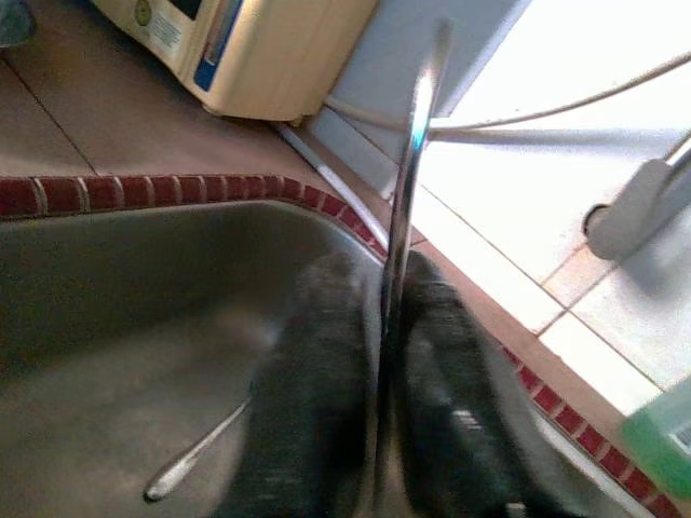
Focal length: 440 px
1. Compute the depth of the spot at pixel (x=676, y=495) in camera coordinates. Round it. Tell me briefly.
12 inches, roughly.
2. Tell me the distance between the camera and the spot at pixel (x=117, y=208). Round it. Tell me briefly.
That's 10 inches.
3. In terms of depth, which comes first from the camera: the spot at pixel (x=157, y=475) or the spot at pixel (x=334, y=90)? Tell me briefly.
The spot at pixel (x=157, y=475) sits closer.
